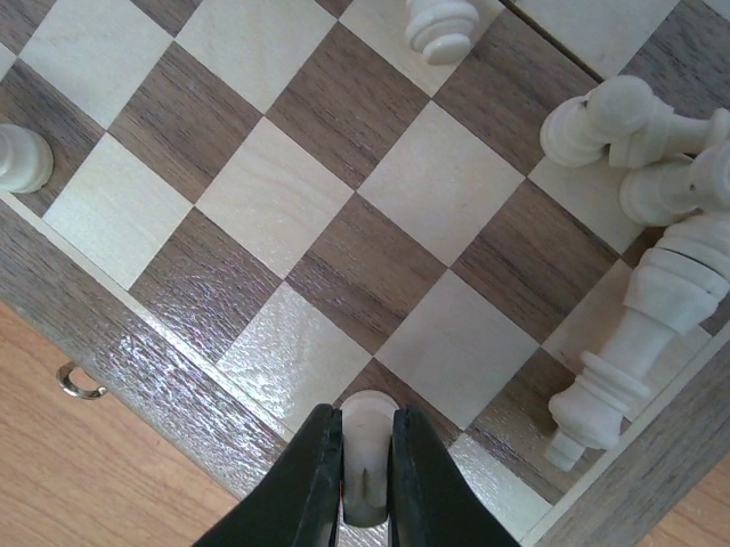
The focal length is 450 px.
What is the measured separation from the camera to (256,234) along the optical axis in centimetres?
11.6

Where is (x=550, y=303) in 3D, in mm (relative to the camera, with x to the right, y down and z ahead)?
(47, 8, 112)

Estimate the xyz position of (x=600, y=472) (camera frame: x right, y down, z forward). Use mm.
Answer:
(61, 52, 114)

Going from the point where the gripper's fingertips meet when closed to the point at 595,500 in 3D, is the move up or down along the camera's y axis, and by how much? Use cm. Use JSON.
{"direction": "down", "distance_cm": 2.7}

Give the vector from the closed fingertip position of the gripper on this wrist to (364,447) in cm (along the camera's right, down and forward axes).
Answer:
(-0.2, 0.1, -1.0)

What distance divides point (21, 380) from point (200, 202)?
96mm

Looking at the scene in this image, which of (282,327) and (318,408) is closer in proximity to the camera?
(318,408)

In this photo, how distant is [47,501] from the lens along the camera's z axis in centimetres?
15.0

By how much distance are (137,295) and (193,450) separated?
0.045 m

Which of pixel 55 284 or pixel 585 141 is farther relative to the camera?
pixel 55 284

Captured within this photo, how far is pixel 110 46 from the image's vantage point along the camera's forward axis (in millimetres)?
115

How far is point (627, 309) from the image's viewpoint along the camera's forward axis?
0.102m

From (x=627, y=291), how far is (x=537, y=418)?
0.039 metres

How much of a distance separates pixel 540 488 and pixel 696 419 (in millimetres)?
43

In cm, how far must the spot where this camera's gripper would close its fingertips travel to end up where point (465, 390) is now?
3.1

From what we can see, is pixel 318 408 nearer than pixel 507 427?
Yes

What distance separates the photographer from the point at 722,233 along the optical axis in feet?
0.305

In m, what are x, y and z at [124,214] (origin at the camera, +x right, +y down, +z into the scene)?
(-0.064, -0.015, 0.118)

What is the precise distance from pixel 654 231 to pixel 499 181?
0.040m

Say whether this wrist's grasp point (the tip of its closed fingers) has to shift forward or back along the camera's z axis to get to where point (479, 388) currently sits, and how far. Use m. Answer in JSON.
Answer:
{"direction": "forward", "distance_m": 0.019}

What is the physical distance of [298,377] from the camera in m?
0.117

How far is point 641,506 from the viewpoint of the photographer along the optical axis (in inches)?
4.48

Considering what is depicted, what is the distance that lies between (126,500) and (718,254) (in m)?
0.183

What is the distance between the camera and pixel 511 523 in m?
0.116

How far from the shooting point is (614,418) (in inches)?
3.90
